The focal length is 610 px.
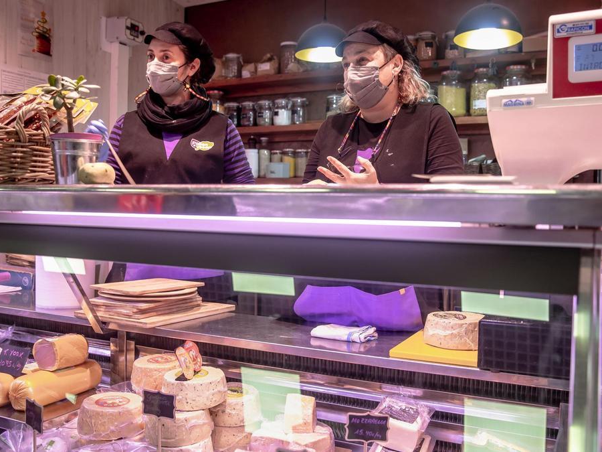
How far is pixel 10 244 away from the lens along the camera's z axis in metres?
1.19

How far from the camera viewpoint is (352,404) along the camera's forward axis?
1.51 meters

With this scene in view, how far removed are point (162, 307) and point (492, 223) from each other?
3.37 feet

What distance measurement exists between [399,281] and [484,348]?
17.4 inches

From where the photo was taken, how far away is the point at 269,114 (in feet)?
18.2

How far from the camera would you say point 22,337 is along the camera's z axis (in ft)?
6.43

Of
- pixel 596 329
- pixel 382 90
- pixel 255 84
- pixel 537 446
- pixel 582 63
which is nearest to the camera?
pixel 596 329

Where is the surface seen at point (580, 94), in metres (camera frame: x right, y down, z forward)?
(0.49, -0.23, 1.07)

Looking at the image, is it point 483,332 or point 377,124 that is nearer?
point 483,332

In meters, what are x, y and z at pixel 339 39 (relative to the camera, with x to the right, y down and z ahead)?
(0.28, -1.35, 4.39)

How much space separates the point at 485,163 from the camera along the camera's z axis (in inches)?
173

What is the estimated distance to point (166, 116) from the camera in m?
2.67

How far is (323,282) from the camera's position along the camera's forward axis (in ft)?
3.87

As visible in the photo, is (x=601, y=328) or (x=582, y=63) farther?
(x=582, y=63)

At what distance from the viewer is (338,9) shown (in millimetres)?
5604

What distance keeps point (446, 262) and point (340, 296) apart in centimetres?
67

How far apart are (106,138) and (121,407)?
668 mm

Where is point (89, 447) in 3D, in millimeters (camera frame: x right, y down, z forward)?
(-509, 534, 1480)

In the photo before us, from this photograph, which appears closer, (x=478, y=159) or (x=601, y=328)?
(x=601, y=328)

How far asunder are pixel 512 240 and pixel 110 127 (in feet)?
16.7

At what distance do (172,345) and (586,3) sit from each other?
443cm

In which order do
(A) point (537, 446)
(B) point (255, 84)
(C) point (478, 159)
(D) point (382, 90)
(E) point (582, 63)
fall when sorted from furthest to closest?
(B) point (255, 84) > (C) point (478, 159) > (D) point (382, 90) > (A) point (537, 446) > (E) point (582, 63)

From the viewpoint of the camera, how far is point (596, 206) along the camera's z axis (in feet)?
2.31
